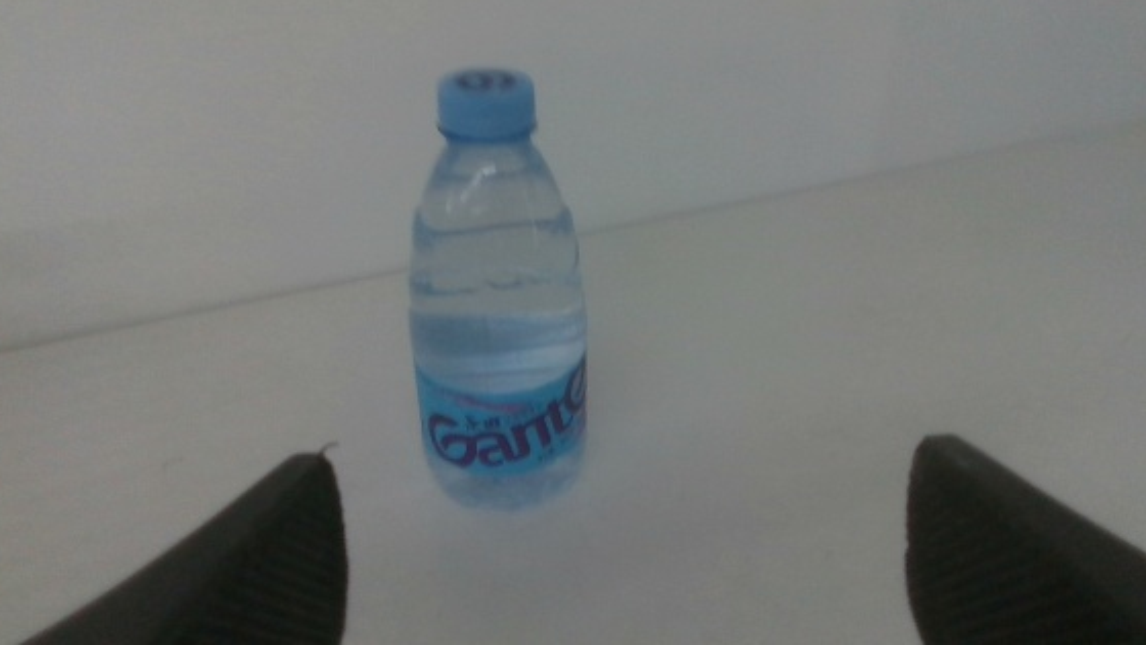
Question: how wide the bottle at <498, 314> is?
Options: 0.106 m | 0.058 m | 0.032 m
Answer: 0.058 m

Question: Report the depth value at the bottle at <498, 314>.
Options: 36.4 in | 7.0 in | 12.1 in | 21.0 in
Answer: 12.1 in

